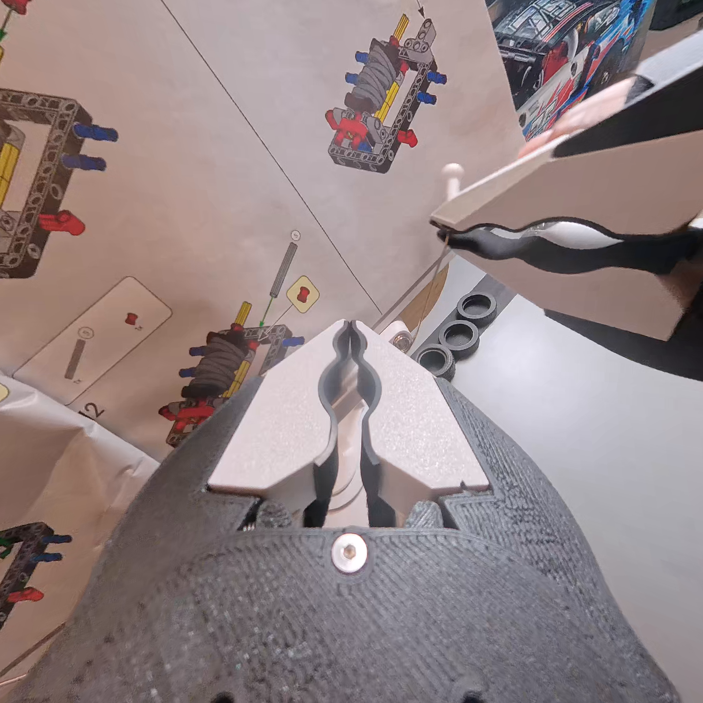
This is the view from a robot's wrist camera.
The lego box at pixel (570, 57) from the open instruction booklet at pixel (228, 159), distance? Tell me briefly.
About 396 millimeters.
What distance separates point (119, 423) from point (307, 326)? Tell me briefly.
They're about 84 millimeters apart.
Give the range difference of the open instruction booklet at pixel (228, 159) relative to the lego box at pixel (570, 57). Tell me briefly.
Just about -189 millimeters.
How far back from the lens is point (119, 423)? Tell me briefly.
117 millimeters from the camera.
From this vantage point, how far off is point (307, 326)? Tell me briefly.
That's 132 millimeters.
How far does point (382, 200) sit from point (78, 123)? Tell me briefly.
That's roughly 111 millimeters.
